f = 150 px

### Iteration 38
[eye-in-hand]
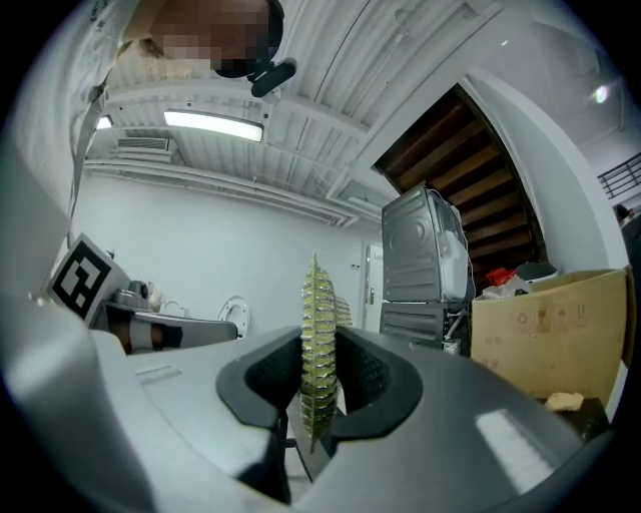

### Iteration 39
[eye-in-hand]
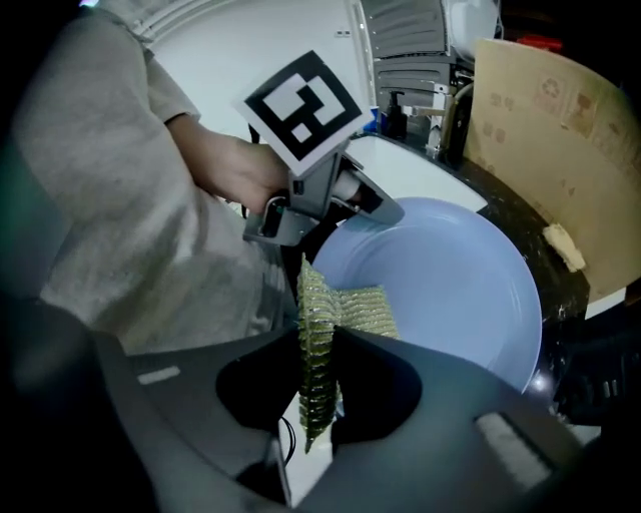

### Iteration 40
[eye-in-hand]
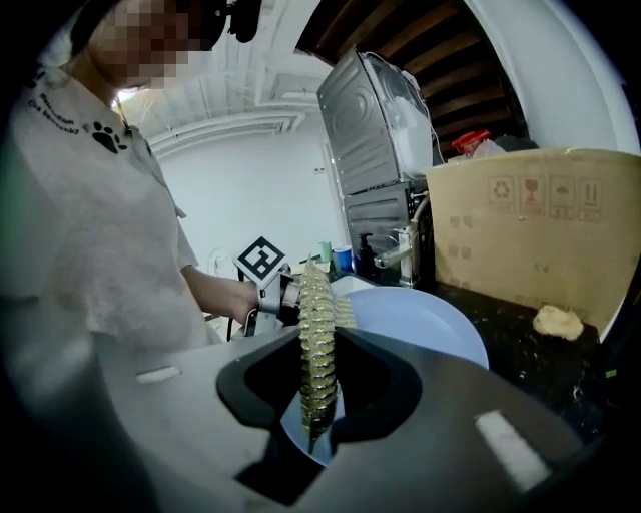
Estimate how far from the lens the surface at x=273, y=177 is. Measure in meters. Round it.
around 2.1 m
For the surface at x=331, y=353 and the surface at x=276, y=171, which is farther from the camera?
the surface at x=276, y=171
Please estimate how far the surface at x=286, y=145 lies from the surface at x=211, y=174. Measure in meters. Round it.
around 1.2 m
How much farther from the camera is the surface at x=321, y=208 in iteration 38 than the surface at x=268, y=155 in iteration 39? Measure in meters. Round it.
2.3 m
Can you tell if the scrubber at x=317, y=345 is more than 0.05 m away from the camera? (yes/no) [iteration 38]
yes
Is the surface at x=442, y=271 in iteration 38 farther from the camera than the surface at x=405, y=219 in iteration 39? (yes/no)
yes
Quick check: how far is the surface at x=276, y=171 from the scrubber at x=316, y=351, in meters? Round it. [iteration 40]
around 2.5 m
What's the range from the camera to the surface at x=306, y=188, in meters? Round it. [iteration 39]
around 0.1 m
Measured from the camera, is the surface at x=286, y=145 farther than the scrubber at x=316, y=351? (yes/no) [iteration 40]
yes
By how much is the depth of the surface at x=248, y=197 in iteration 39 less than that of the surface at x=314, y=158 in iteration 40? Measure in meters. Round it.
2.3 m
